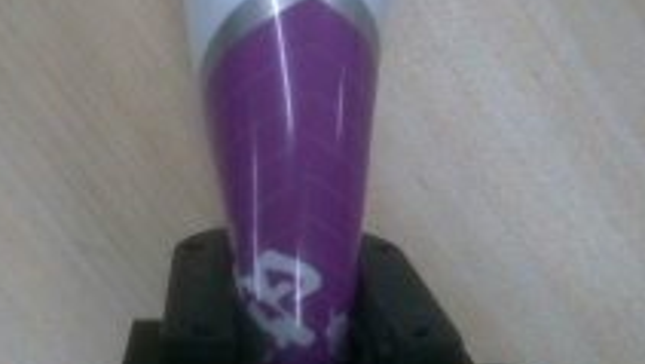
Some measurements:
Comparing pixel column 612, row 212 and pixel column 178, row 353, the smaller distance from the camera belongs to pixel column 178, row 353.
Between pixel column 612, row 212 and pixel column 178, row 353, the distance is 82 mm.
The image puts pixel column 178, row 50 at a depth of 113 mm.
The z-distance from the camera to pixel column 304, row 1 is 78 mm.
Relative to the camera, pixel column 209, row 194 sits at a depth of 115 mm.
The 3D distance between pixel column 209, row 194 and pixel column 304, row 1 comes to 46 mm.
